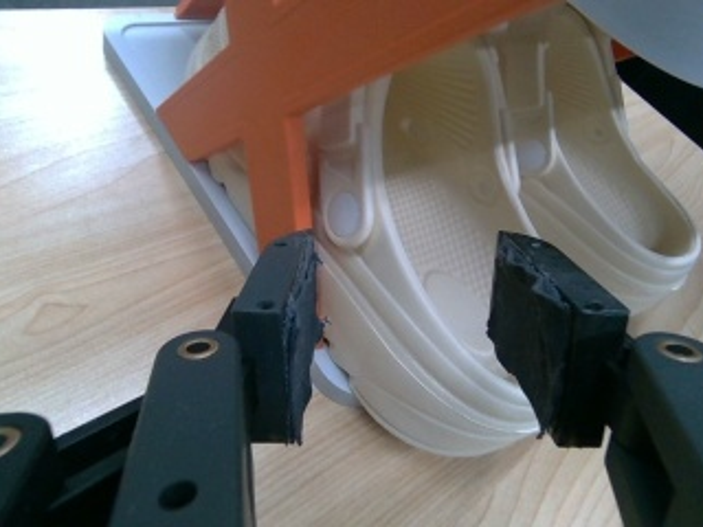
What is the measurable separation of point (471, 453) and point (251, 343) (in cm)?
12.5

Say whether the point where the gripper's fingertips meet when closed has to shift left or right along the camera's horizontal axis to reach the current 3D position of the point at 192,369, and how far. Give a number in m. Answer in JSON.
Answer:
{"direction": "left", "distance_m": 0.034}

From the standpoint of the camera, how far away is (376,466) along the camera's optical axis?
18.7 centimetres

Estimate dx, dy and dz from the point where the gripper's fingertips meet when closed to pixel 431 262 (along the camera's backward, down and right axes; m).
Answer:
(-0.090, -0.002, 0.022)

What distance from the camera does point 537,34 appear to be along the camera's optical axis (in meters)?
0.219

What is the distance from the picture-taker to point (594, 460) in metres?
0.224

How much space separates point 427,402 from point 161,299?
114 millimetres

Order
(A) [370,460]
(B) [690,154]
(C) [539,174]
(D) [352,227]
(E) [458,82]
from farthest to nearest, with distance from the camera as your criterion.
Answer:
1. (B) [690,154]
2. (C) [539,174]
3. (E) [458,82]
4. (A) [370,460]
5. (D) [352,227]

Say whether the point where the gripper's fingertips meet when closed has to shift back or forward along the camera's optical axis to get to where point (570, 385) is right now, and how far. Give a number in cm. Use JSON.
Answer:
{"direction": "back", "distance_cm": 3.6}

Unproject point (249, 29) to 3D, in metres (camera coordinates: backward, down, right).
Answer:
(-0.154, -0.076, -0.033)

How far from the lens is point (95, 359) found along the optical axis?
6.86 inches

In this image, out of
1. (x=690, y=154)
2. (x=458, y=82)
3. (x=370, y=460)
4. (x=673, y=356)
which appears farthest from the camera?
(x=690, y=154)

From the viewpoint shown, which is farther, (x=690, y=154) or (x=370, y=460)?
(x=690, y=154)

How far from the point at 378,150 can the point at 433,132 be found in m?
0.076

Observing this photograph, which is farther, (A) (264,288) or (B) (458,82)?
(B) (458,82)

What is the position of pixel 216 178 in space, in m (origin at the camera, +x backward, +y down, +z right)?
(-0.224, -0.040, -0.063)

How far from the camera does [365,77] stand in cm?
12.3

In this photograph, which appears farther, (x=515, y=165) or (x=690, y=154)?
(x=690, y=154)

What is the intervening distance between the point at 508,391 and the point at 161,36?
271mm

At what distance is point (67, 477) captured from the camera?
63mm

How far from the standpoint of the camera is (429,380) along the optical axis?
0.158m

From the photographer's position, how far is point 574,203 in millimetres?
230

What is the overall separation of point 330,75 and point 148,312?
0.392 ft

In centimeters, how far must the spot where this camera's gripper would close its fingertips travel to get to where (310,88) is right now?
6.5

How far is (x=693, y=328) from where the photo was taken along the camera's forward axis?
31.3cm

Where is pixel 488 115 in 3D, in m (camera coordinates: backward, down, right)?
(-0.203, -0.064, 0.059)
